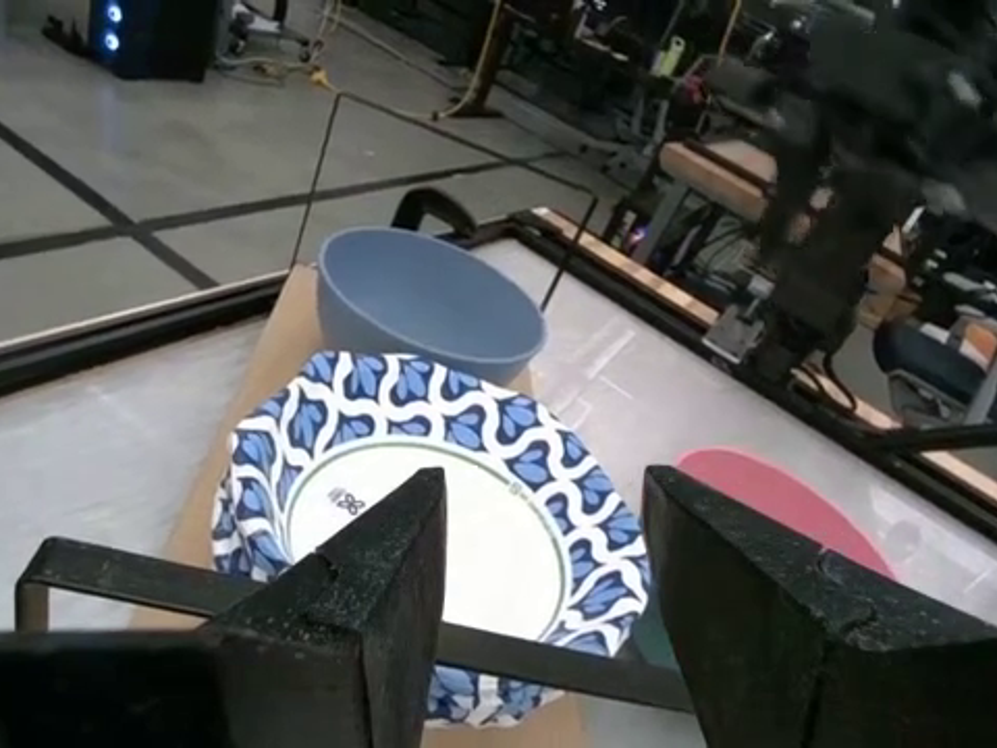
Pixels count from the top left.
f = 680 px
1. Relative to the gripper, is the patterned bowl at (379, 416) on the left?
Yes
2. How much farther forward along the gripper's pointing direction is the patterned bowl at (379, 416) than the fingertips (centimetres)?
Approximately 22.1 cm
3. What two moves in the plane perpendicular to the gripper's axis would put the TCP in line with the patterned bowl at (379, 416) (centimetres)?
6.5 cm left, 7.9 cm down
